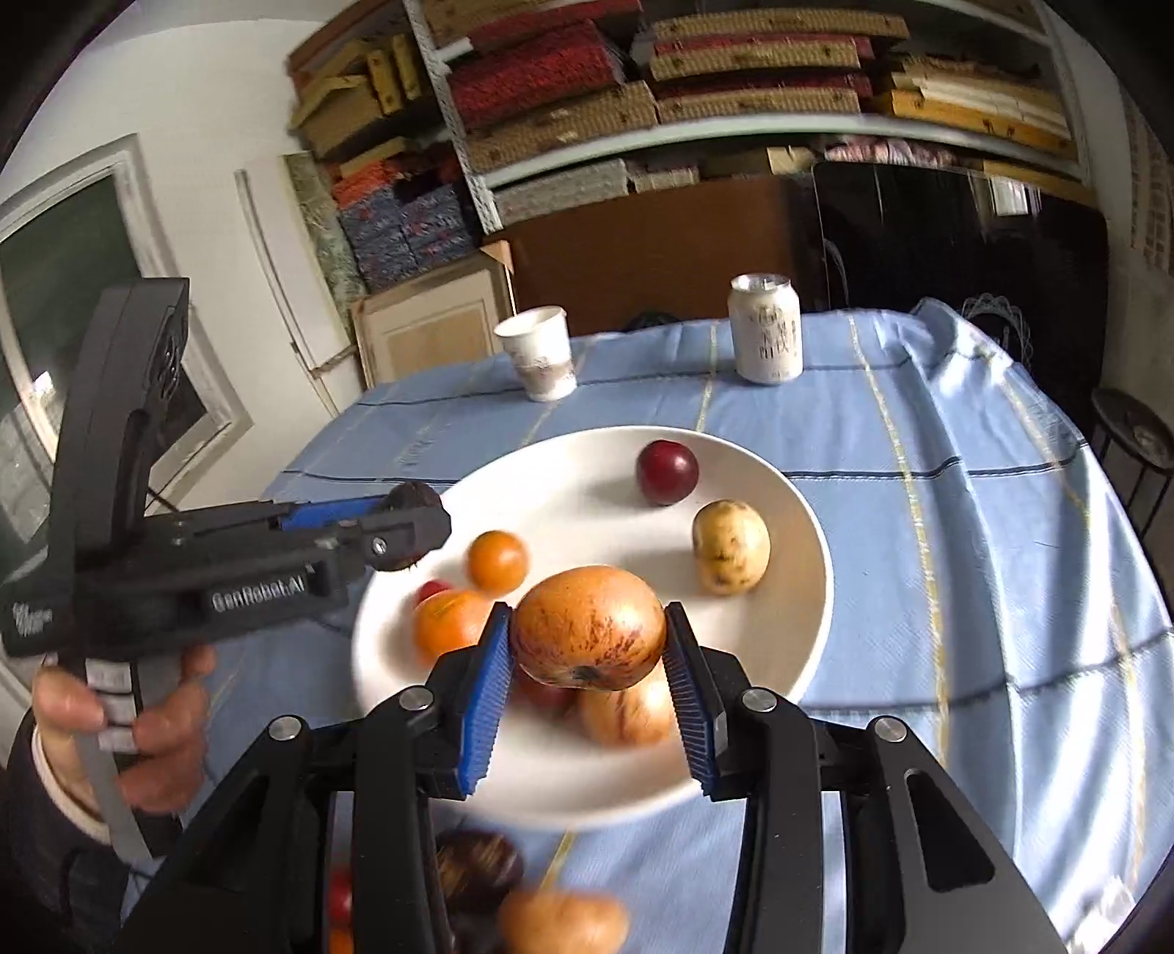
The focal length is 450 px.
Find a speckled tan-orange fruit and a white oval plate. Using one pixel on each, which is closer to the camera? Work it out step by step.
Speckled tan-orange fruit: at (588, 627), depth ≈ 10.5 cm
White oval plate: at (569, 494), depth ≈ 31.4 cm
Comparison: 10.5 < 31.4
Closer: speckled tan-orange fruit
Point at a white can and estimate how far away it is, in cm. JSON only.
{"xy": [764, 303], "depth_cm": 32.9}
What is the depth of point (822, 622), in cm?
16.3
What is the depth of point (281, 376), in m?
1.20
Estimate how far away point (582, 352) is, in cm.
52.9
